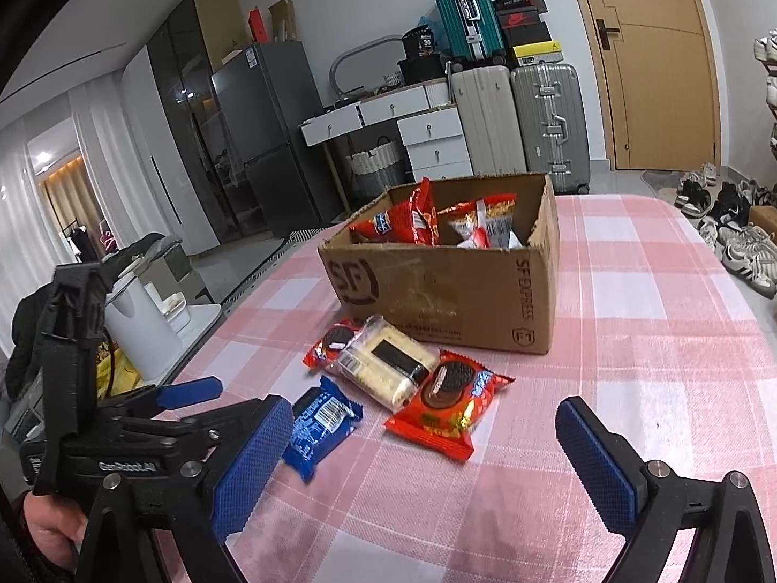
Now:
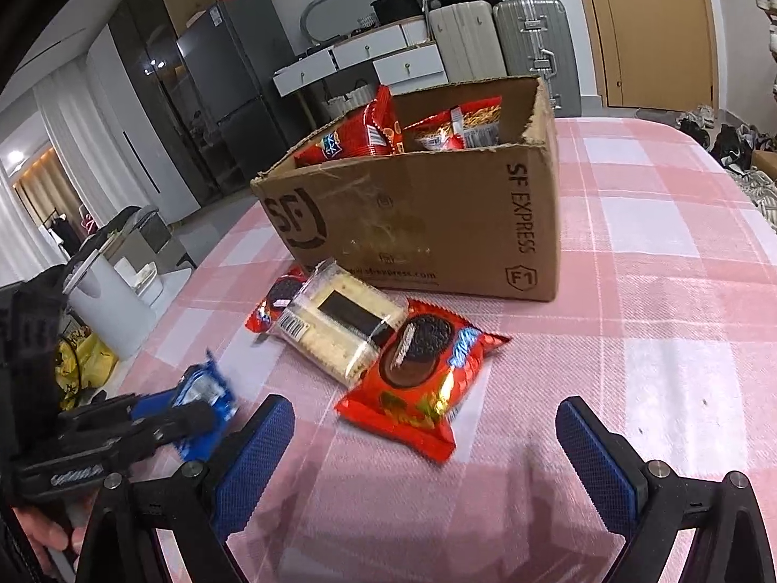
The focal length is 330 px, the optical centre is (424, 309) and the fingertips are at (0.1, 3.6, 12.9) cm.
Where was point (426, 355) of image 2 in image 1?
[455, 388]
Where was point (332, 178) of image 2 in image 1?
[392, 256]
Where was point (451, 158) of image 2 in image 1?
[480, 254]
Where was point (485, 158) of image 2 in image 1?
[503, 256]
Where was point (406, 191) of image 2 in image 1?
[446, 272]
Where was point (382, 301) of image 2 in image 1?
[420, 350]
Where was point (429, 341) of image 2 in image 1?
[457, 378]
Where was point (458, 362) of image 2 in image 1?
[477, 393]
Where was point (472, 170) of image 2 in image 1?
[493, 263]
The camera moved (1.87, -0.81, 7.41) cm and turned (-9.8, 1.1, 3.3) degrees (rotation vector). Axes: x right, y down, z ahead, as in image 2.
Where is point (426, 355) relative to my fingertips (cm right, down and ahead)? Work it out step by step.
Same point in image 1: (455, 388)
Lens distortion: too large to triangulate
Estimated depth ≈ 16.7 cm
Right of the camera = (x − centre x) × depth / focal length = (426 − 424) × 16.7 / 330 = 0.1 cm
Down from the camera = (y − centre y) × depth / focal length = (355 − 309) × 16.7 / 330 = 2.3 cm
Offset = (right, down, depth) − fingertips = (0.1, 2.3, 16.7) − (0.1, 3.6, 12.9) = (0.0, -1.3, 3.8) cm
Between the fingers? no
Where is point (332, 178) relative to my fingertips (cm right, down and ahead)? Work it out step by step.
Same point in image 1: (392, 256)
Lens distortion: too large to triangulate
Estimated depth ≈ 18.4 cm
Right of the camera ≈ -5.6 cm
Down from the camera ≈ -8.0 cm
Offset = (right, down, depth) − fingertips = (-5.6, -8.0, 18.4) − (0.1, 3.6, 12.9) = (-5.7, -11.6, 5.5) cm
Between the fingers? no
